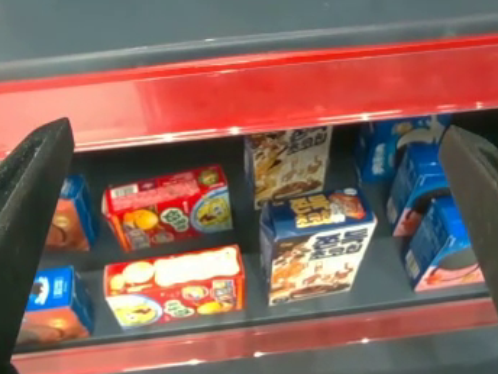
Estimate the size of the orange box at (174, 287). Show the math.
Physical size: about 15.4 cm
Edges: (106, 298), (243, 276)
Size in the image = sqrt((243 - 106)^2 + (298 - 276)^2) = 139 px
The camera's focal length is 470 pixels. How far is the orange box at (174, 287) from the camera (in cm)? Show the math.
Depth = focal length * physical size / size in the image = 470 * 15.4 / 139 = 52.1 cm
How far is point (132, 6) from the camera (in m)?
0.270
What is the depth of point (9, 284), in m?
0.088
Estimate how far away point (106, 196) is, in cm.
59.7
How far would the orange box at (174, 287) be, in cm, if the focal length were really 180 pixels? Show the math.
Depth = focal length * physical size / size in the image = 180 * 15.4 / 139 = 19.9 cm
